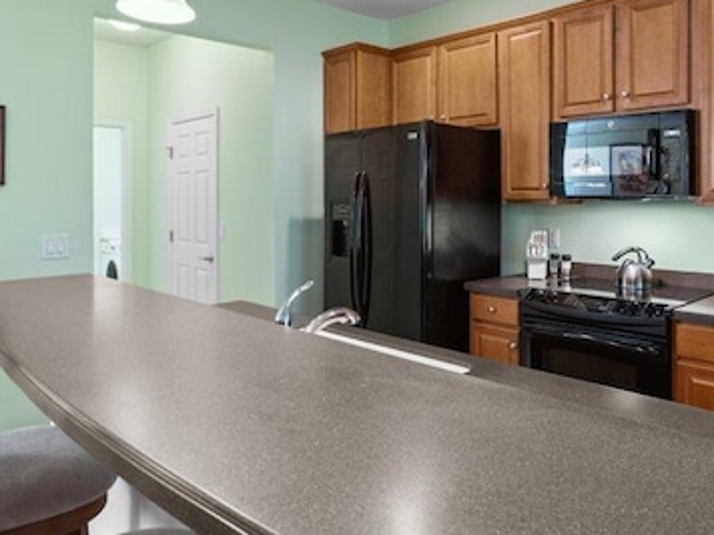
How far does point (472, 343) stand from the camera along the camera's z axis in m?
3.46

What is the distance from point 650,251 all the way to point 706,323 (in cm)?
90

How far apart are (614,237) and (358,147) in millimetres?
1599

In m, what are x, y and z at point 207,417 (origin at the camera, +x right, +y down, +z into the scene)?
(-0.18, 0.19, 0.84)

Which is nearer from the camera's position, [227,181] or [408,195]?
[408,195]

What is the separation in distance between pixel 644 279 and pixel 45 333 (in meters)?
2.58

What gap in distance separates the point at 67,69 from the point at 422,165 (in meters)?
1.84

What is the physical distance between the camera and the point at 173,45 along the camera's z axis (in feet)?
18.2

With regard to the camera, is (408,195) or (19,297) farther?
(408,195)

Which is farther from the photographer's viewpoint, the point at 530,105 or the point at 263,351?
the point at 530,105

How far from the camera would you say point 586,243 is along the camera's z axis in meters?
3.48

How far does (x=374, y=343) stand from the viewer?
1.85 meters

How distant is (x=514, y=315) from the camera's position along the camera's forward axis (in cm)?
315

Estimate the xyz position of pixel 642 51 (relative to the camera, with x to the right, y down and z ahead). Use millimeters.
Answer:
(1397, -1059, 2815)

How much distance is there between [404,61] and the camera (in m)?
4.08

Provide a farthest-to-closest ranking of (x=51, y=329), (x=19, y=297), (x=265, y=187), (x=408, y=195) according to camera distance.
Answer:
(x=265, y=187)
(x=408, y=195)
(x=19, y=297)
(x=51, y=329)

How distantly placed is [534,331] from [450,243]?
72 cm

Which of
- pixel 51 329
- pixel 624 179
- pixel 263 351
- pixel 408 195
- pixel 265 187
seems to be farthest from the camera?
pixel 265 187

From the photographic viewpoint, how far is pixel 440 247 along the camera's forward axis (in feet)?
11.1

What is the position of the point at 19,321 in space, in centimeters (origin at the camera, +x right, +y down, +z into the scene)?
(-73, 11, 152)

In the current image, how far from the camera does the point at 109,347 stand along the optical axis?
125cm

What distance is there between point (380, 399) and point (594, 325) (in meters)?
2.09

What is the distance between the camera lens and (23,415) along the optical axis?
3.34 metres
